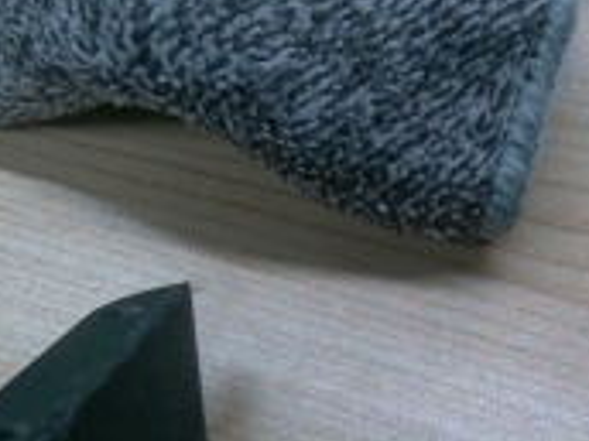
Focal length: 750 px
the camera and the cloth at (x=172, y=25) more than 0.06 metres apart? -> Yes.
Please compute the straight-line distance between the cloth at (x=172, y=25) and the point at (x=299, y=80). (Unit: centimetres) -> 1.7 centimetres.
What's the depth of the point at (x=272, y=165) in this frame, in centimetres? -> 10.6 centimetres.
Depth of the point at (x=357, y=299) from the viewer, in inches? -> 4.4 inches.
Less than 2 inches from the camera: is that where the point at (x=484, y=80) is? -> No.
